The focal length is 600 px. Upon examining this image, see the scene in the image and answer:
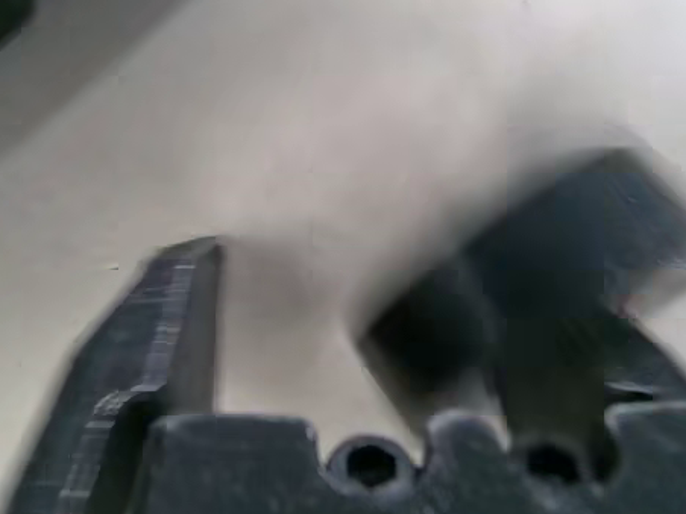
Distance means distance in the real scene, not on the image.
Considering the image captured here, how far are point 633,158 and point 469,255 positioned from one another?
0.036 meters

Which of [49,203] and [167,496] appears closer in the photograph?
[167,496]

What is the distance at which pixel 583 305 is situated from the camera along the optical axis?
0.287ft

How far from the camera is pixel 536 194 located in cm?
11.1

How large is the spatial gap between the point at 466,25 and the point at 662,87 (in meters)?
0.038

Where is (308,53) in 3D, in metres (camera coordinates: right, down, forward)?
(-0.006, -0.036, 0.105)

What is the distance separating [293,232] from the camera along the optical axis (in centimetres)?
11.0

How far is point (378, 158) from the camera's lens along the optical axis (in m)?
0.110

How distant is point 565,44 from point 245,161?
0.205ft

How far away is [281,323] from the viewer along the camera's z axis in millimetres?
112

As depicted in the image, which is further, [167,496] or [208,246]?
[208,246]

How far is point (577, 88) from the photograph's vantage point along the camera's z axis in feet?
0.369

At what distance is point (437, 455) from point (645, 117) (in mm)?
84

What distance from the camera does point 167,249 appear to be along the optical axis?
0.332ft

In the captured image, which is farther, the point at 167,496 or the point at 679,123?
the point at 679,123

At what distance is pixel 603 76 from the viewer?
0.369 feet

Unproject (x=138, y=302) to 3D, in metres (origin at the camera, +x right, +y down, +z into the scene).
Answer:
(-0.027, 0.006, 0.079)

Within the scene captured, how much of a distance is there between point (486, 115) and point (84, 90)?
0.071 m

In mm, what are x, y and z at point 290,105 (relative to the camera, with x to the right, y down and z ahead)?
(-9, -27, 107)

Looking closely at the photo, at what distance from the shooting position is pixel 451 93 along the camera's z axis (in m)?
0.110
